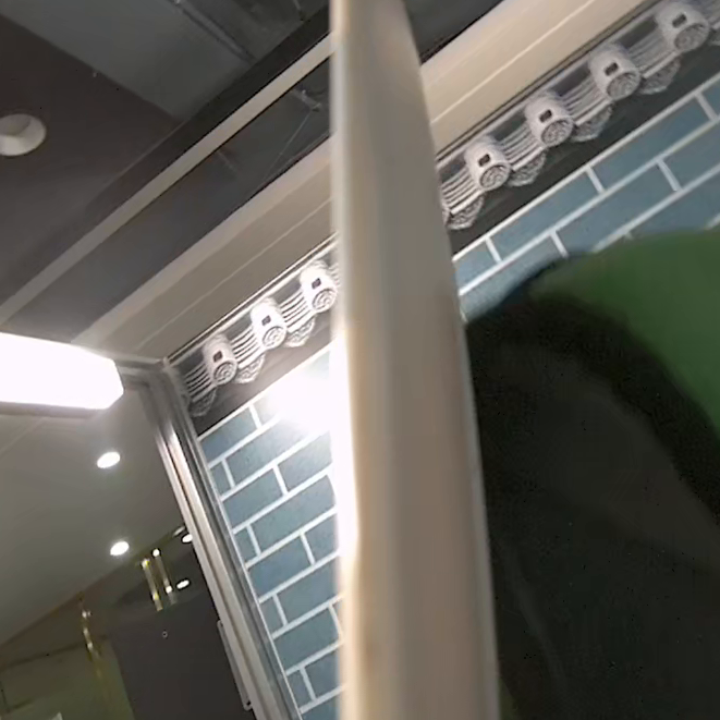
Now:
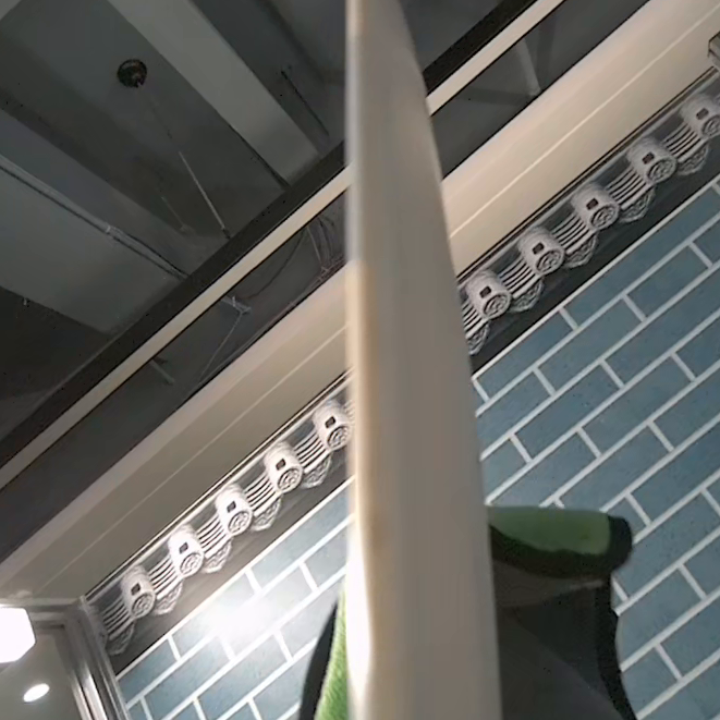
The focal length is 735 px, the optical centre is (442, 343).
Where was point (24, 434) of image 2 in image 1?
[96, 211]
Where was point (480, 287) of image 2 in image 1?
[606, 62]
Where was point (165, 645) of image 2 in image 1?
[246, 412]
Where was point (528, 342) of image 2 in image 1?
[656, 130]
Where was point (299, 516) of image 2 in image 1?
hidden
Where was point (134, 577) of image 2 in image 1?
[216, 345]
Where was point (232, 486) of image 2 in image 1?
[317, 262]
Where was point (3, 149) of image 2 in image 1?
out of view
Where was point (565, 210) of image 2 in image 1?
out of view
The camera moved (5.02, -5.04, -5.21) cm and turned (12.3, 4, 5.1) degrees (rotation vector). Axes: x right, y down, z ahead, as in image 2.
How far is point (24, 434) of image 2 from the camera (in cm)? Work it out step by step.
Match in image 1: (96, 211)
Lens distortion: small, but non-square pixels can throw off triangulation
Estimated depth ≈ 200.9 cm
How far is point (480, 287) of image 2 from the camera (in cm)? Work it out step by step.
Match in image 1: (606, 62)
Lens distortion: small, but non-square pixels can throw off triangulation
Estimated depth ≈ 83.1 cm
